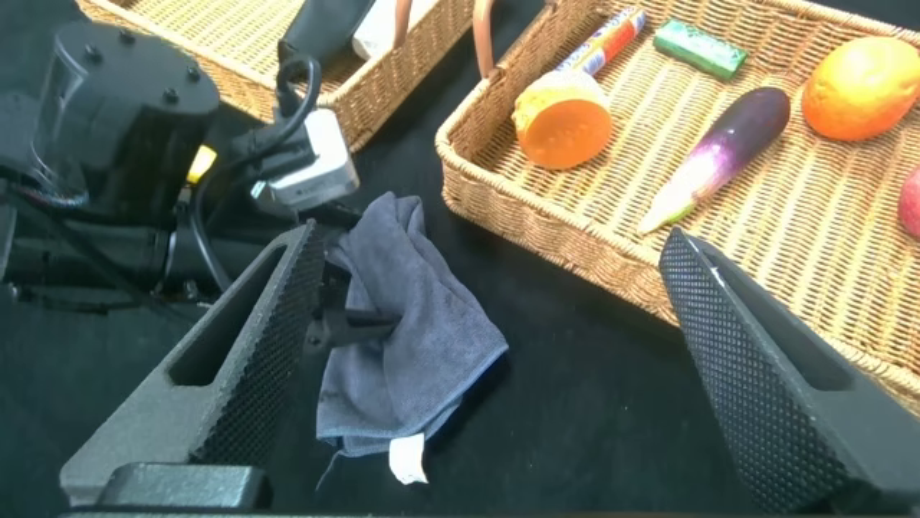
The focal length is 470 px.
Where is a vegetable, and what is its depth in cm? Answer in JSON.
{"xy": [749, 127], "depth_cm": 36.4}
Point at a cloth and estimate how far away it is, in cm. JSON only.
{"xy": [397, 379], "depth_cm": 31.4}
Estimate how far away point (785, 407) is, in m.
0.08
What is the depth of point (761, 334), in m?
0.09
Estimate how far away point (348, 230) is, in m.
0.36
